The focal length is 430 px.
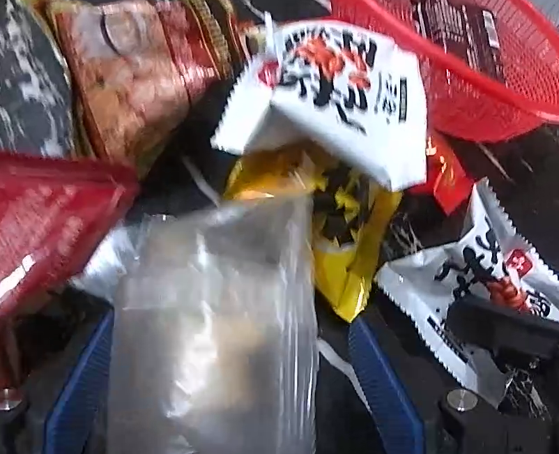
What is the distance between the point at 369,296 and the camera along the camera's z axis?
0.157 m

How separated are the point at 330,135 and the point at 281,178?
0.065ft

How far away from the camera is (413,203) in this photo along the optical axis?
0.187 metres

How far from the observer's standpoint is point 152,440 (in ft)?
0.354

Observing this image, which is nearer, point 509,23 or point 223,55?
point 223,55

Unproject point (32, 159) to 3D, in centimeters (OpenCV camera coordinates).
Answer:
(-6.4, -1.7, 9.7)

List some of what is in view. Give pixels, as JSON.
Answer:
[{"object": "clear plastic snack bag", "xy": [225, 346]}]

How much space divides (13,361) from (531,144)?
294 mm

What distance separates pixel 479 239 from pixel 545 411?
0.304 feet

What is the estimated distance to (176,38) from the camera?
127 millimetres

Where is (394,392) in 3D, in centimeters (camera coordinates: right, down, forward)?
(2.5, 3.6, 8.6)

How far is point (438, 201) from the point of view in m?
0.160

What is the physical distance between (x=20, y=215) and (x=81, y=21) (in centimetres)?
6.7

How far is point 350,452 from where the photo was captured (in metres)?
0.127

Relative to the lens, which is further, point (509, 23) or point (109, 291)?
point (509, 23)

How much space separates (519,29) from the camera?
9.62 inches

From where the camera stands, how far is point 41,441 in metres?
0.062

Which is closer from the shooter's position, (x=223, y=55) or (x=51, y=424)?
(x=51, y=424)
